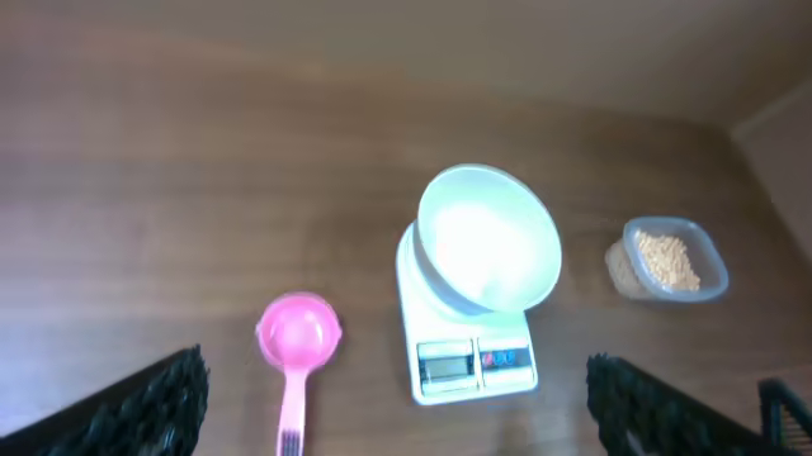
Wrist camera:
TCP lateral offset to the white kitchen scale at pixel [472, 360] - 71 mm right
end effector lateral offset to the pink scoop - 111 mm left
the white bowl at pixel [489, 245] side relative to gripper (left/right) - Right
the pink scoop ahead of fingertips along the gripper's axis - 258 mm
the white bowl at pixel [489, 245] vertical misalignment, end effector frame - 165 mm down
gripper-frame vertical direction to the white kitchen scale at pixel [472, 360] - Down
